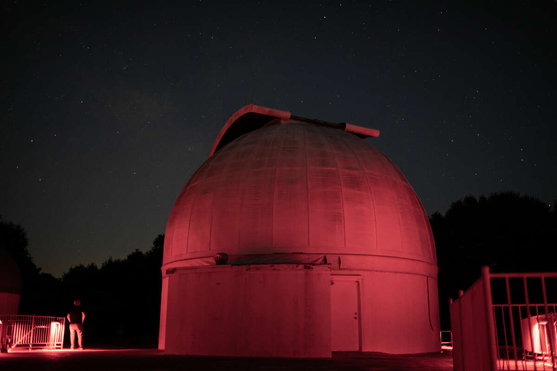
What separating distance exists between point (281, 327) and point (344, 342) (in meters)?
3.60

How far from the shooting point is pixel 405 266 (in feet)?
65.1

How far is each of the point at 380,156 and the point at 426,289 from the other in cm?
619

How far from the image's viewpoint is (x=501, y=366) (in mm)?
12664

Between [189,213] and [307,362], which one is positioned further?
[189,213]

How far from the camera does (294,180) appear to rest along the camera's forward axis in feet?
64.5

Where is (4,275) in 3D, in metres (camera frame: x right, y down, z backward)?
(-15.98, 5.26, -28.92)

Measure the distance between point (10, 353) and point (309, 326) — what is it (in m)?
10.0

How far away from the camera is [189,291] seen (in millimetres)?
16688

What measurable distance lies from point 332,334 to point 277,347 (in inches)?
128

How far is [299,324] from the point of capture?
15.5m

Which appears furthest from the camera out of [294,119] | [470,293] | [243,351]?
[294,119]

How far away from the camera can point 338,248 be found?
18703mm

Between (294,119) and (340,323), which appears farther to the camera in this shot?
(294,119)

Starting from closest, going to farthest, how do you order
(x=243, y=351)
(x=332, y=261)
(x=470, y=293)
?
1. (x=470, y=293)
2. (x=243, y=351)
3. (x=332, y=261)

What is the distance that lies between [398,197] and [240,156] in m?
7.00

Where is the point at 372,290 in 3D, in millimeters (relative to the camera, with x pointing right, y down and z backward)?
(3574, 3998, -18859)

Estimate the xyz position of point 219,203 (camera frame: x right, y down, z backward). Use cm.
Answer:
(-237, 74, -2005)

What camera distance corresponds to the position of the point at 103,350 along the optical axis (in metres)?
19.3

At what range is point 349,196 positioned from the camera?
1947 centimetres

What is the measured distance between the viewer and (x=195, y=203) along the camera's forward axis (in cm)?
2116

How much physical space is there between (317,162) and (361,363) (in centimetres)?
935

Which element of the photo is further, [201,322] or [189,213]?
[189,213]
